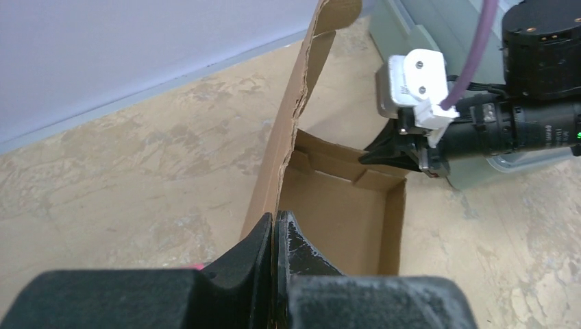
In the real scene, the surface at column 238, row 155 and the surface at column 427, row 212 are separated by 31.4cm, point to point.
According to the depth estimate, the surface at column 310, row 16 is 62.7cm from the camera.
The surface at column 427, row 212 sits 46.5cm from the camera.
